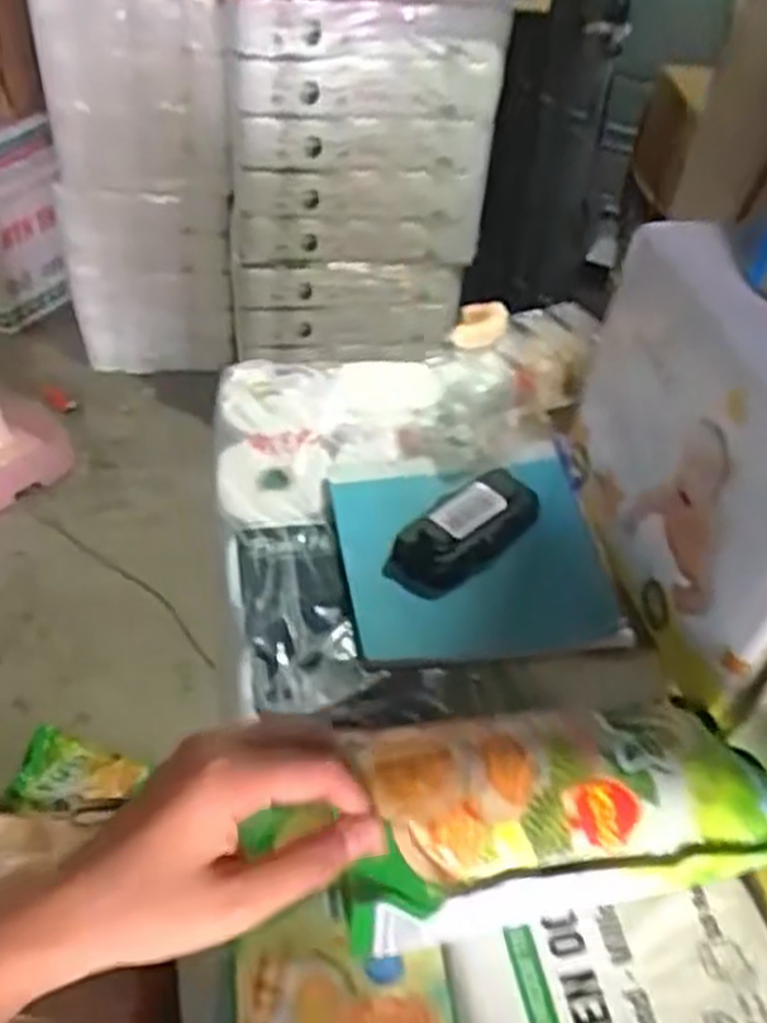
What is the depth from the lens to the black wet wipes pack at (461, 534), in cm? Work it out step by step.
Opposite edges: (398, 584), (526, 484)
Actual size across the line of sight ~ 10.8 cm
Size in pixels = sqrt((526 - 398)**2 + (584 - 484)**2) = 162 px
Focal length ~ 920 px
Depth = focal length * actual size / size in pixels = 920 * 10.8 / 162 = 61.3 cm
